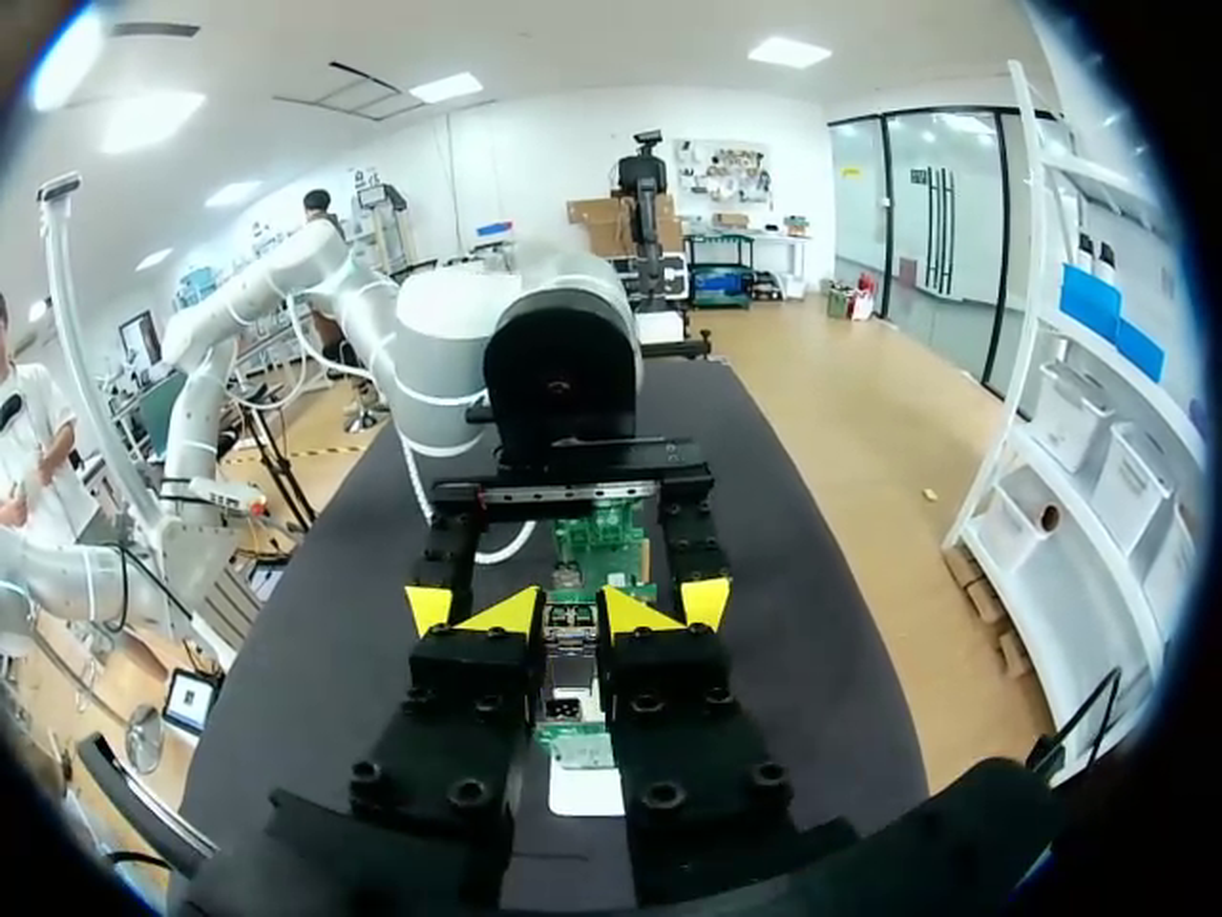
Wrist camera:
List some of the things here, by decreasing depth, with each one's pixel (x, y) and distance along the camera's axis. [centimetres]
white storage bin: [795, 287], 362.4 cm
blue bin: [730, 281], 347.0 cm
cardboard box: [606, 222], 302.0 cm

